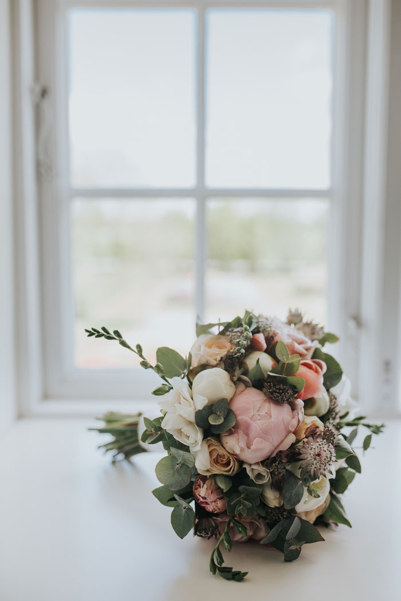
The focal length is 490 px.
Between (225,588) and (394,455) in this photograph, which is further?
(394,455)

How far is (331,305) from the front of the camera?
1.39 metres

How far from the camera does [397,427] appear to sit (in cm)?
123

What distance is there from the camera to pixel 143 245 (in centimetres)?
142

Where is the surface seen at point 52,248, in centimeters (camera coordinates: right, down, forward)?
(-42, -15, 136)

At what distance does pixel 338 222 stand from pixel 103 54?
2.63 ft

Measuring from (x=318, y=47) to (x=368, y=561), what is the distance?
1.25m

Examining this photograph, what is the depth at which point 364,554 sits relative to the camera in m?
0.70

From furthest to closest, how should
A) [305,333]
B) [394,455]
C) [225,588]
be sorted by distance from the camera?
[394,455] → [305,333] → [225,588]

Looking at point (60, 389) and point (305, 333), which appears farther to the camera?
point (60, 389)

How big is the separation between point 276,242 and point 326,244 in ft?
0.46

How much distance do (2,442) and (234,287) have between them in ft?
2.40

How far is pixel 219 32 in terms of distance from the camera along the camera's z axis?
52.1 inches

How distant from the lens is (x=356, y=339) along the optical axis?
4.50ft

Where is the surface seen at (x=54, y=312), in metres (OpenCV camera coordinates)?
(-0.41, 0.03, 1.38)

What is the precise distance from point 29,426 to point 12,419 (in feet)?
0.17

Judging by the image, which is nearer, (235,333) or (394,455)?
(235,333)

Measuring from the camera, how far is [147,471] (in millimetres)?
1000

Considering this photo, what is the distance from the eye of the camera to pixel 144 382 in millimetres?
1401

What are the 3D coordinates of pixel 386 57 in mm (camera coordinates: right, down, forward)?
(462, -604, 1208)

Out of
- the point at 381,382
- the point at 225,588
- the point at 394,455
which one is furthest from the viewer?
the point at 381,382

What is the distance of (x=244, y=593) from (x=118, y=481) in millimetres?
403

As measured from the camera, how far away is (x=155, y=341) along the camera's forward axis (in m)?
1.46
